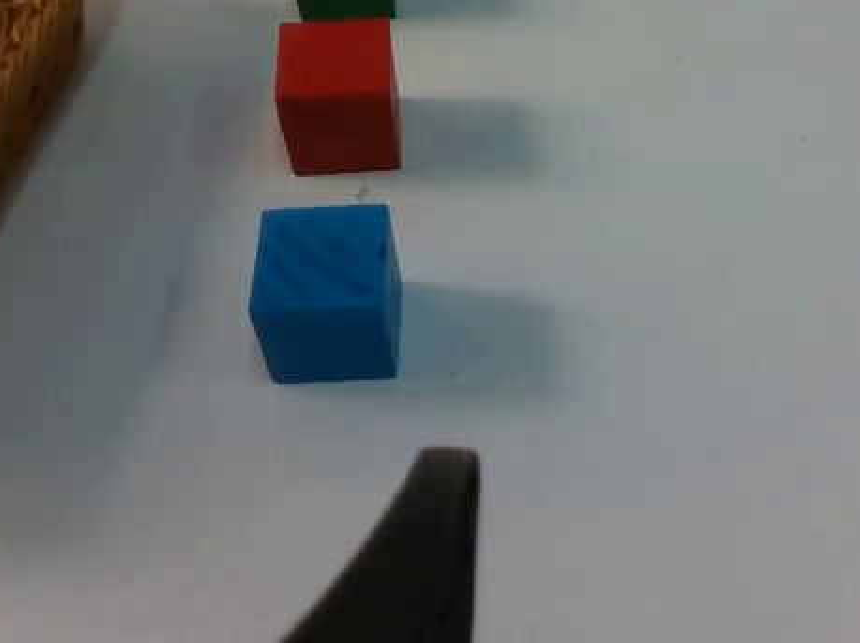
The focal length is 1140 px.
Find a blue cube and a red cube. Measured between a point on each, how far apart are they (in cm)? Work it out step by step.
Blue cube: at (326, 267), depth ≈ 42.5 cm
Red cube: at (334, 78), depth ≈ 49.7 cm
Offset in the image plane ≈ 8.0 cm
Depth offset = 49.7 − 42.5 = 7.2 cm
Total distance = √(offset in the image plane² + depth offset²) = √(8.0² + 7.2²) = 10.8 cm
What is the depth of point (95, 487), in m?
0.424
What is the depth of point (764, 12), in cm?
59.9
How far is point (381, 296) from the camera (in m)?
0.417
